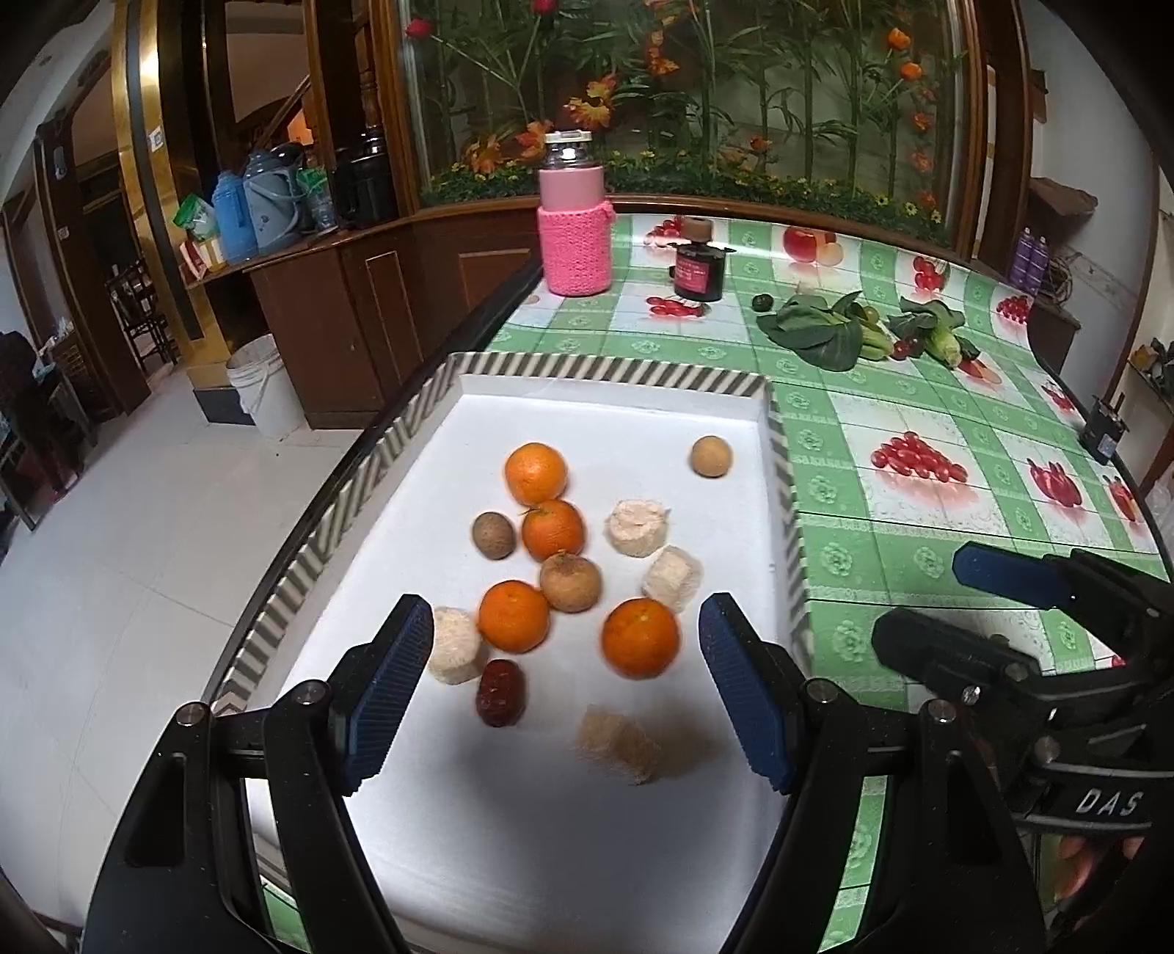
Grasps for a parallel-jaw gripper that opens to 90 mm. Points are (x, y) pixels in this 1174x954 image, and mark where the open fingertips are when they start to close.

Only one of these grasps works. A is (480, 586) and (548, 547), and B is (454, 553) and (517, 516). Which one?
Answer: B

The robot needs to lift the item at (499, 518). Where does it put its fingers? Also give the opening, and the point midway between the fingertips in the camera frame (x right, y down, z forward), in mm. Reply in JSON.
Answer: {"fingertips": [[453, 555], [536, 533]], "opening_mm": 44, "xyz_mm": [-35, 32, 225]}

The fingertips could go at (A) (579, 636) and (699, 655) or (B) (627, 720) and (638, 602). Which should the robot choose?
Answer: A

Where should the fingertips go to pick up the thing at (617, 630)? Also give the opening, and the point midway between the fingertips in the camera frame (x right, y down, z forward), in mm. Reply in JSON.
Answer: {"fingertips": [[577, 637], [700, 658]], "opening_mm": 53, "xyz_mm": [31, 70, 178]}

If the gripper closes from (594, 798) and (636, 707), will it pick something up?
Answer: Yes

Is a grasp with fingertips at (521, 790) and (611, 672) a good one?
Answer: No

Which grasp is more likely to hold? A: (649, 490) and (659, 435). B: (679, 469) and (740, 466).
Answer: B

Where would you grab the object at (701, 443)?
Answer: [[679, 465], [740, 466]]

